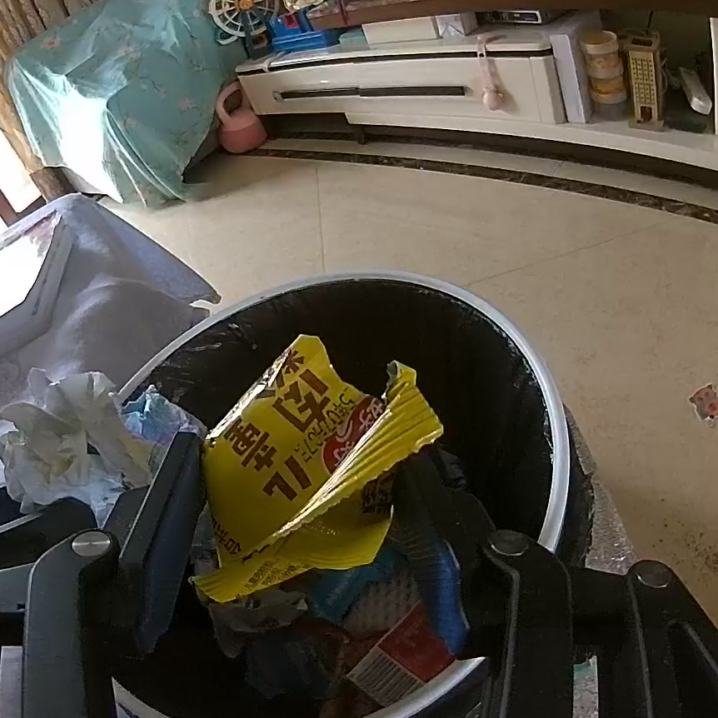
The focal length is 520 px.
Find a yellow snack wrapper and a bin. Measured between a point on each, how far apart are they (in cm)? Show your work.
Yellow snack wrapper: at (305, 442), depth: about 11.0 cm
Bin: at (490, 390), depth: about 18.8 cm
Gap across the image: about 7.5 cm
Depth gap = 18.8 - 11.0 = 7.8 cm
Straight-line distance = sqrt(gap across the image^2 + depth gap^2) = sqrt(7.5^2 + 7.8^2) = 10.8 cm
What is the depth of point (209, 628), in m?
0.209
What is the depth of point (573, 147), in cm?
98.8
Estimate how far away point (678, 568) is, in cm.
41.1
